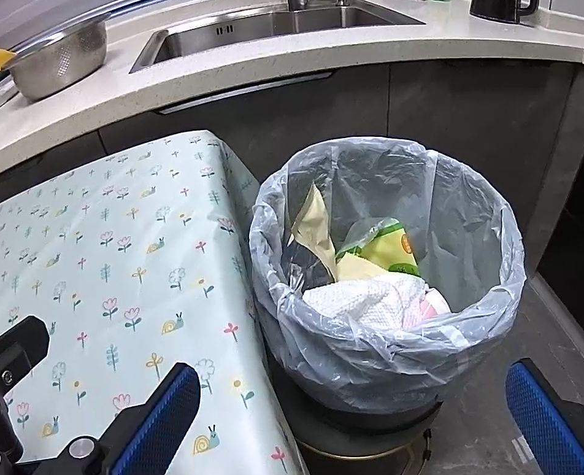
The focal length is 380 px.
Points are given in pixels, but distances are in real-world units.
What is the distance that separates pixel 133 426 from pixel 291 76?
575 mm

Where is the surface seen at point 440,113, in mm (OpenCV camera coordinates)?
(284, -250, 682)

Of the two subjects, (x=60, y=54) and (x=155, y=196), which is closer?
(x=155, y=196)

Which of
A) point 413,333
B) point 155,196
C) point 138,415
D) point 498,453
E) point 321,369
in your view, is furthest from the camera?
point 498,453

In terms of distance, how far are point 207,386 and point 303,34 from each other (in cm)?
59.4

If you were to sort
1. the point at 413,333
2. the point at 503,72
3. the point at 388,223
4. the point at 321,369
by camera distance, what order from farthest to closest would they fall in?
the point at 503,72, the point at 388,223, the point at 321,369, the point at 413,333

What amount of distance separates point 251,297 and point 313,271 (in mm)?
73

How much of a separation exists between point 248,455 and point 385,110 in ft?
2.016

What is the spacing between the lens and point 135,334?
0.903ft

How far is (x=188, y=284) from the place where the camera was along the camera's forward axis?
30.4 centimetres

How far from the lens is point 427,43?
56.4cm

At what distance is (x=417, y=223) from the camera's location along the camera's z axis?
43.7 cm

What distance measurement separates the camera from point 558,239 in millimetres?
899

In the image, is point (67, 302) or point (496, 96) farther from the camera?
point (496, 96)

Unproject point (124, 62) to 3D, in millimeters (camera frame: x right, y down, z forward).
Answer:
(-356, -358, 673)

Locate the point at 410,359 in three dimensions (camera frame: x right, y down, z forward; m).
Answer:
(0.082, 0.086, 0.249)

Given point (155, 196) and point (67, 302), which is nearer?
point (67, 302)

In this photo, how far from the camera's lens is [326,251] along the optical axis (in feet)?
1.215

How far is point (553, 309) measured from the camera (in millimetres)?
974

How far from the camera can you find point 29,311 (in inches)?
12.26

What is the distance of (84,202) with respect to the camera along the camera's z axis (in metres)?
0.425

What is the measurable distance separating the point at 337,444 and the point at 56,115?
673mm

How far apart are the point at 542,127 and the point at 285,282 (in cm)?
81.7
